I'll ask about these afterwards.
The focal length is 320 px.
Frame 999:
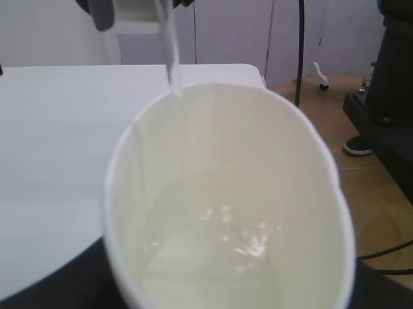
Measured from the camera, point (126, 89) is 47.0 cm away.
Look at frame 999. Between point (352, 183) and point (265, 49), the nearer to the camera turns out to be point (352, 183).
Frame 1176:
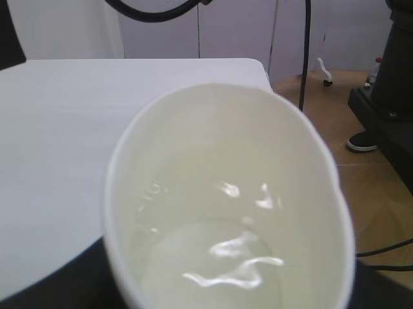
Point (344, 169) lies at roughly 131.3 cm from the camera.
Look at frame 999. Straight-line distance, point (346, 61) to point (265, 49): 59.9 cm.
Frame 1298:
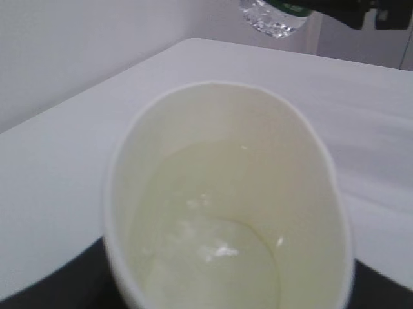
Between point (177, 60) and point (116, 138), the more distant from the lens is point (177, 60).
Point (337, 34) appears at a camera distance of 146.1 cm.
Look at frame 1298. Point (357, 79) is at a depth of 48.7 cm.
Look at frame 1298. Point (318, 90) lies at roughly 46.1 cm from the camera.
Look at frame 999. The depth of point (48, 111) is 42.2 cm.
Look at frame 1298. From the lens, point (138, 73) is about 52.7 cm away.
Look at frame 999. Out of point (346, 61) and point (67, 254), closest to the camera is point (67, 254).
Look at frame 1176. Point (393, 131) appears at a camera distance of 29.2 cm.
